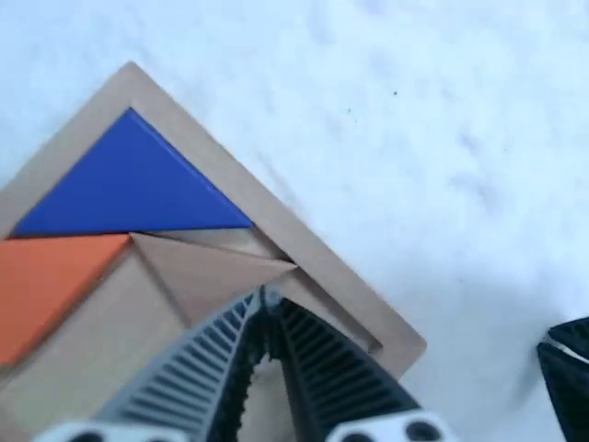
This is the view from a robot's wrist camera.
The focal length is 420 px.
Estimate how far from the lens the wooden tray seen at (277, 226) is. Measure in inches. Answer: approx. 4.6 inches
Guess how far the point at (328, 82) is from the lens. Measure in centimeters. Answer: approx. 11.2 centimeters
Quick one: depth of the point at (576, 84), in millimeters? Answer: approx. 114 millimeters
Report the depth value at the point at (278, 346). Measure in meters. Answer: approx. 0.115 meters
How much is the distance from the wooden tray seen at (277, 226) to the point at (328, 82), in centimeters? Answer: approx. 4.1 centimeters
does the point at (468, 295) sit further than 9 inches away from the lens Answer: no
